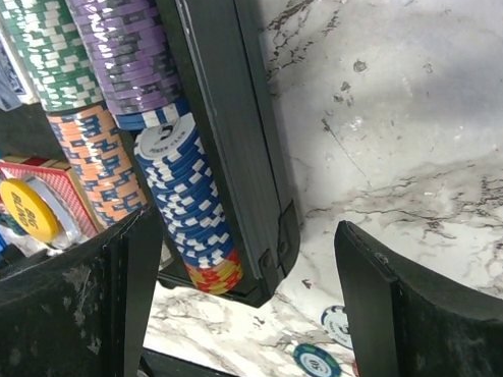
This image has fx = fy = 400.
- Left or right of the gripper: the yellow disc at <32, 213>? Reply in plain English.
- Left, as far as I can tell.
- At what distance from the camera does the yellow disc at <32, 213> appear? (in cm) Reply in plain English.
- 25.9 centimetres.
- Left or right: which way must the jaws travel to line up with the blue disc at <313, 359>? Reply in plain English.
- Going by the photo, right.
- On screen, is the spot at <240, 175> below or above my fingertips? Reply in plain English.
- In the shot, the spot at <240, 175> is above the fingertips.
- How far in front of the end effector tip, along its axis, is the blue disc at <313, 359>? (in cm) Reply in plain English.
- 1.3 centimetres from the fingertips.
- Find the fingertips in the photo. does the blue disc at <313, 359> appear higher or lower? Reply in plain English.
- The blue disc at <313, 359> is lower in the photo.
